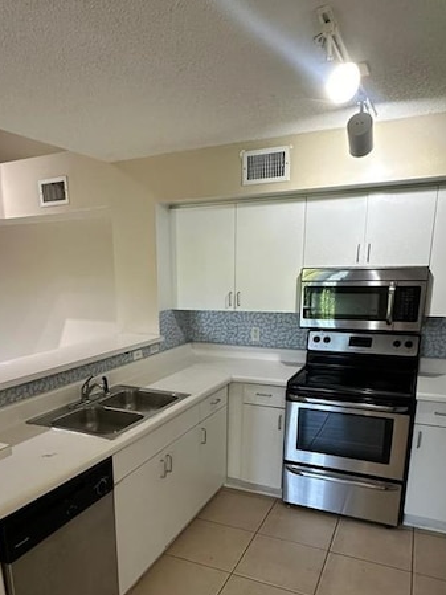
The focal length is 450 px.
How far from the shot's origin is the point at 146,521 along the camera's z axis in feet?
7.12

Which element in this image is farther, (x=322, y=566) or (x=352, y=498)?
(x=352, y=498)

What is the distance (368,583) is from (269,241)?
7.18 ft

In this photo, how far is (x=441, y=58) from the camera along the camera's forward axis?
2.07 meters

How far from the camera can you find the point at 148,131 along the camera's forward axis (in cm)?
280

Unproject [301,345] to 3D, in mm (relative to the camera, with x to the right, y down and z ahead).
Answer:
(586, 407, 3583)

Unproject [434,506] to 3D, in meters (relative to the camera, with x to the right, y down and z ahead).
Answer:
(1.29, 1.30, 2.73)

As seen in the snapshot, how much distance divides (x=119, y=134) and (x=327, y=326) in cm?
174

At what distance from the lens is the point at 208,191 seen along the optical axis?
322cm

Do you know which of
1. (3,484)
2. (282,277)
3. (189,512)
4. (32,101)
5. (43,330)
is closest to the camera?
(3,484)

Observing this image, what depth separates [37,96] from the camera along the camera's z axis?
7.12 ft

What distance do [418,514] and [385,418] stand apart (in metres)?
0.69

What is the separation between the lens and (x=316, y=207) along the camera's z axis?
3166 millimetres

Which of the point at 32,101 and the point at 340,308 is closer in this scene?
the point at 32,101

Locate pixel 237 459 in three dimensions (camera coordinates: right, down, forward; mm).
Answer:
(101, 1211, 3204)

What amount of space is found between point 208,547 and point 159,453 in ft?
2.45

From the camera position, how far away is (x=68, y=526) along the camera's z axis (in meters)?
1.60

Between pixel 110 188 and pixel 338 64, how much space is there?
2.00 meters

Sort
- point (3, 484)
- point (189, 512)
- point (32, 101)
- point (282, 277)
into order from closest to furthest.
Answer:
point (3, 484)
point (32, 101)
point (189, 512)
point (282, 277)

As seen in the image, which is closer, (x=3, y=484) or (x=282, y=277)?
(x=3, y=484)

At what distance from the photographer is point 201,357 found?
3.82 m

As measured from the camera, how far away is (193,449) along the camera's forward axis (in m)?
2.70

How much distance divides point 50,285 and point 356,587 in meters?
3.71
